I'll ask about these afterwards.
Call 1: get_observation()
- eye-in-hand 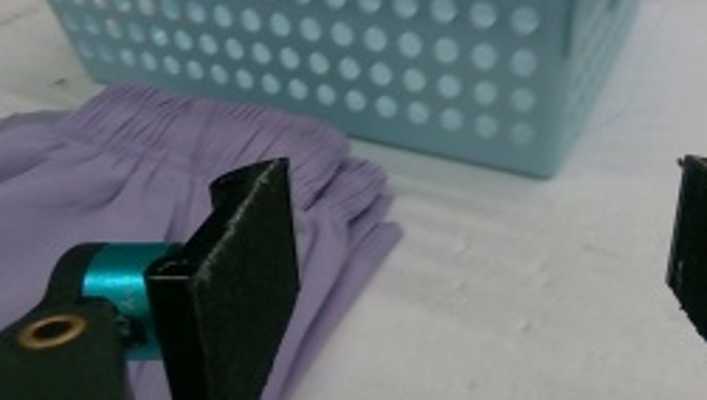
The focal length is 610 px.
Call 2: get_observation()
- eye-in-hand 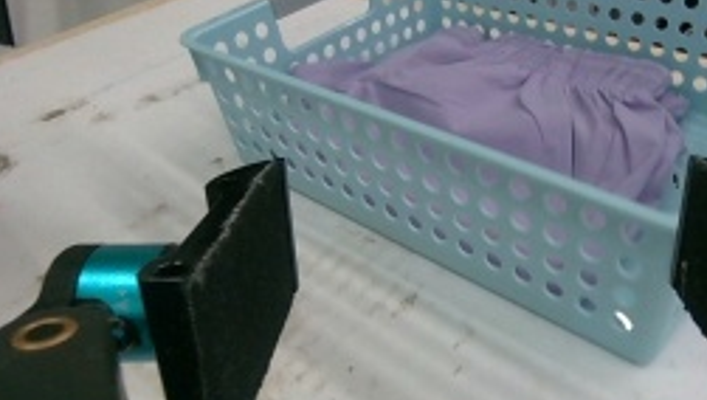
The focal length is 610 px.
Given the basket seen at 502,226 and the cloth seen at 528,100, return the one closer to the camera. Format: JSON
{"answer": "basket"}
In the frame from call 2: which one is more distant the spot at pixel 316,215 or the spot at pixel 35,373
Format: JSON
{"answer": "spot at pixel 316,215"}
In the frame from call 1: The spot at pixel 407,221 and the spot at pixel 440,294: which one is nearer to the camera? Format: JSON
{"answer": "spot at pixel 440,294"}
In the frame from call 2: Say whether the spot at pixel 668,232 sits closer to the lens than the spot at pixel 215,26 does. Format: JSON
{"answer": true}
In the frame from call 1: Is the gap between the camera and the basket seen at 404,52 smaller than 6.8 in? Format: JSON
{"answer": false}
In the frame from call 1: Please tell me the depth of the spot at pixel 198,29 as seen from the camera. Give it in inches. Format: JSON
{"answer_in": 11.4}
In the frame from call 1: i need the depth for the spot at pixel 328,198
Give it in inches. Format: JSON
{"answer_in": 9.6}
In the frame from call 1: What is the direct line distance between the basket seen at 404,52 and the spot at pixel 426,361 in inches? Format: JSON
{"answer_in": 4.7}
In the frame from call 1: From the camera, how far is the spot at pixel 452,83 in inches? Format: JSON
{"answer_in": 9.3}
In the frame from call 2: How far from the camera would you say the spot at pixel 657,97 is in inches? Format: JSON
{"answer_in": 13.2}
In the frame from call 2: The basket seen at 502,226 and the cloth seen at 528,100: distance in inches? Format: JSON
{"answer_in": 5.1}
